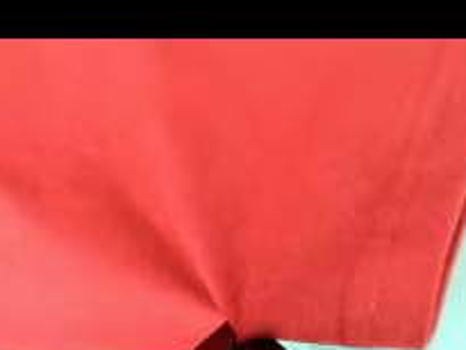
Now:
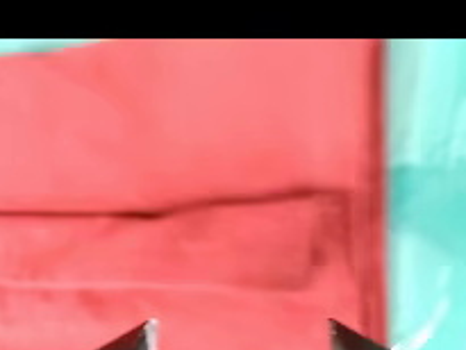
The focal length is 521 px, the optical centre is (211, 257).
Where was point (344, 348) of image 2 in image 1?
on the gripper
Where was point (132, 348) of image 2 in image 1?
on the gripper
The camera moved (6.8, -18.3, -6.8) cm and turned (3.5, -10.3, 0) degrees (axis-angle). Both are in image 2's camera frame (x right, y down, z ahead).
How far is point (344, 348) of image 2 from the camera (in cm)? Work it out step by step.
Same point in image 1: it moves with the camera, so can't triangulate
Depth ~ 14.5 cm
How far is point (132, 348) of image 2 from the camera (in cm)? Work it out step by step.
Same point in image 1: it moves with the camera, so can't triangulate
Depth ~ 14.5 cm
